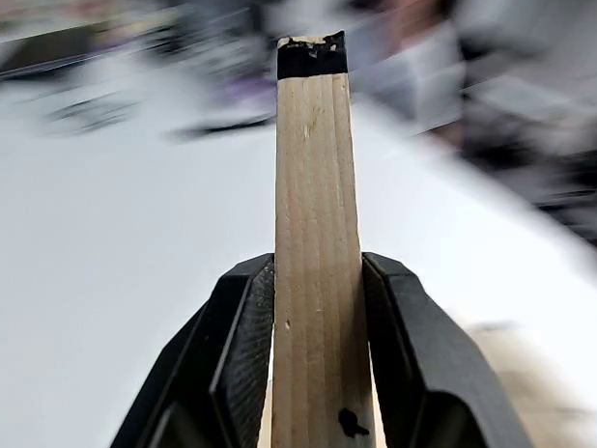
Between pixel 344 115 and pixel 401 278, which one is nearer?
pixel 401 278

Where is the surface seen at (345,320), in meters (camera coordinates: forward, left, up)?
(0.082, -0.013, -0.028)

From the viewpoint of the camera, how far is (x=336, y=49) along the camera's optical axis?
4.68 inches

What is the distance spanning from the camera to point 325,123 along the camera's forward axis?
0.356 feet

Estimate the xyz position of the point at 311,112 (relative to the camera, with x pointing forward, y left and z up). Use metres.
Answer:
(0.110, -0.005, 0.041)

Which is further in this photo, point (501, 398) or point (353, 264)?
point (353, 264)

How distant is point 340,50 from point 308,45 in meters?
0.013

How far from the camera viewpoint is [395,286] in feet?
0.228

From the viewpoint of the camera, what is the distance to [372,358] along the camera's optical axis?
0.252ft

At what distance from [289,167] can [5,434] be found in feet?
0.830

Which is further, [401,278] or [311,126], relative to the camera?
[311,126]

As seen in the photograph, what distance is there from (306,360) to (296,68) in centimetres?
10.5

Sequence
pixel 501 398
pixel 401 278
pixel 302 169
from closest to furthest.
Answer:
1. pixel 501 398
2. pixel 401 278
3. pixel 302 169

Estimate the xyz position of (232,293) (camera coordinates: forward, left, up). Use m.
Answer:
(0.070, 0.016, -0.017)

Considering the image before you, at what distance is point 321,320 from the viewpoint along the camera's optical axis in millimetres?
83

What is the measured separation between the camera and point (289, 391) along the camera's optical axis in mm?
77

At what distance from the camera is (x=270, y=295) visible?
0.086 m

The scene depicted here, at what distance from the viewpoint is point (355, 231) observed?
9.1cm

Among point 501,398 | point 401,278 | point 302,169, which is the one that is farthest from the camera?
point 302,169

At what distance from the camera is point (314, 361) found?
0.259 feet

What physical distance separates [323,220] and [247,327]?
4.2 cm
